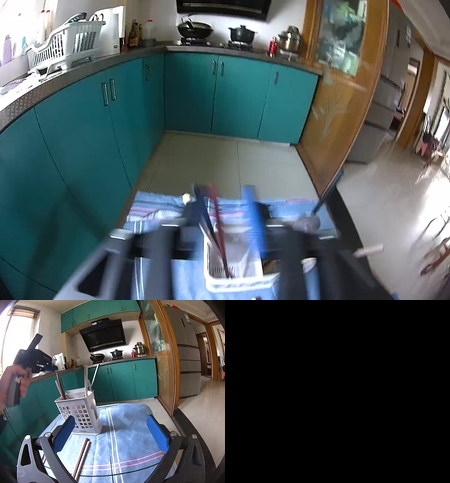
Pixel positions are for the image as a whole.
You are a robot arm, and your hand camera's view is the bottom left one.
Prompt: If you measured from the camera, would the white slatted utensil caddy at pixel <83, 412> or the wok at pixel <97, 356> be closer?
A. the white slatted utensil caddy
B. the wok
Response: A

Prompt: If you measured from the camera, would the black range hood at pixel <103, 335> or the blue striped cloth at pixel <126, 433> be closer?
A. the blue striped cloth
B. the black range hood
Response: A

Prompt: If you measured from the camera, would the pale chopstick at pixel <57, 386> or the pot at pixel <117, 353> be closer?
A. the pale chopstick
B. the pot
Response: A

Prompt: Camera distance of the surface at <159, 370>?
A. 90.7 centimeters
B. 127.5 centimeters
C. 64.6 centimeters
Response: B

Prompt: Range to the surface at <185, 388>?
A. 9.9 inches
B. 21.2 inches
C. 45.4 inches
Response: C

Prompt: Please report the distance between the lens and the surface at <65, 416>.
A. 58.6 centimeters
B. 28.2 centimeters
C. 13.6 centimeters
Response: B

